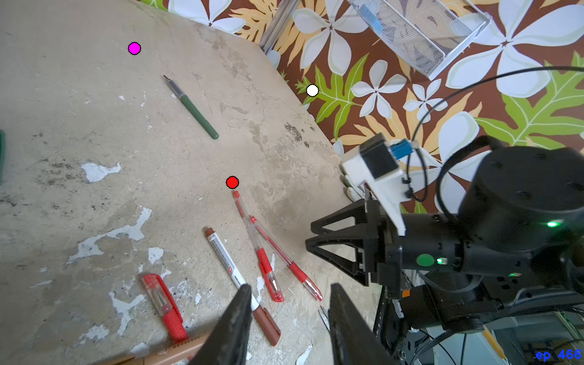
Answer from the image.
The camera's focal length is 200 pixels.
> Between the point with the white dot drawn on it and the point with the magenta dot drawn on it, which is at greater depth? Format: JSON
{"result": "point with the white dot drawn on it"}
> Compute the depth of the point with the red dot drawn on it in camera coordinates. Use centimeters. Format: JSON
{"result_cm": 30.9}
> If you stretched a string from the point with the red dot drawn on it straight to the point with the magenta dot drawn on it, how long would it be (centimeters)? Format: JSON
{"result_cm": 25.3}
